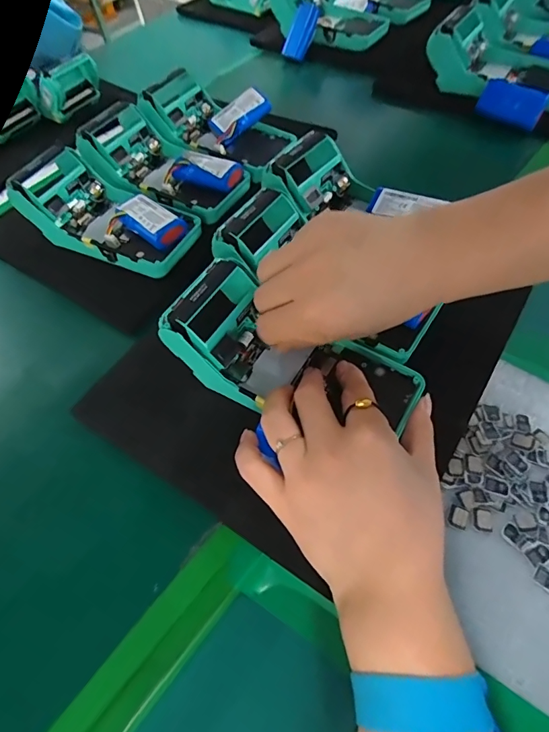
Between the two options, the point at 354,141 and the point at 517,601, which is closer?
the point at 517,601

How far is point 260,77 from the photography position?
0.667m

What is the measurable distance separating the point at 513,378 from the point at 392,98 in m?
0.415

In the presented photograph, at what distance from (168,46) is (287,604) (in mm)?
983

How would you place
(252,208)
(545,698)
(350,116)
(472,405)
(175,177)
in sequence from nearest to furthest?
(545,698) → (472,405) → (252,208) → (175,177) → (350,116)

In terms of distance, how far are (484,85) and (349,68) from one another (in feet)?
0.636

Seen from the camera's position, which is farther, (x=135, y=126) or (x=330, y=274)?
(x=135, y=126)

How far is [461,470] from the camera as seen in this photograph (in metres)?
0.290

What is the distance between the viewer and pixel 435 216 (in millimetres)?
235

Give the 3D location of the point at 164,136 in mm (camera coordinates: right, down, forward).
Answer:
(-120, -251, 471)

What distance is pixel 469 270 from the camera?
0.236m

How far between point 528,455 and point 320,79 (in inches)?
23.75

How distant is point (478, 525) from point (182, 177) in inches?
15.79

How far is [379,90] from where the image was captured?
1.783ft

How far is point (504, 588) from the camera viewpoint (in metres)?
0.251

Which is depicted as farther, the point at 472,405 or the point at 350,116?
the point at 350,116

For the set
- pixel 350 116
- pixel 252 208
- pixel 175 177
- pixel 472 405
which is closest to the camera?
pixel 472 405

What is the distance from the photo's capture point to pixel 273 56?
2.100 ft

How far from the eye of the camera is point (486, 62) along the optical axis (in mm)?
539

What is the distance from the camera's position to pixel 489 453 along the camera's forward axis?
294 millimetres

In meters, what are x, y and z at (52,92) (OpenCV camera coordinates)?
(-0.283, -0.350, 0.551)

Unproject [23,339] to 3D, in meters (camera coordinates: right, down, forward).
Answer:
(-0.299, -0.032, 0.514)

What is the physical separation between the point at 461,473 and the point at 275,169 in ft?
0.904
